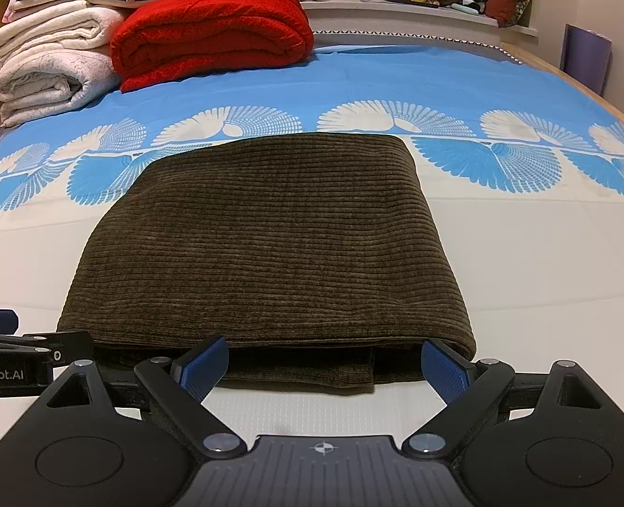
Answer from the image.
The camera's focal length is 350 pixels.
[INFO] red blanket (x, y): 212,36
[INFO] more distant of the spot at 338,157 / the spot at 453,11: the spot at 453,11
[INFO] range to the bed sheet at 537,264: 0.316 metres
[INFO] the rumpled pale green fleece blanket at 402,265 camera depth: not found
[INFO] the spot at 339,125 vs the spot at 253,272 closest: the spot at 253,272
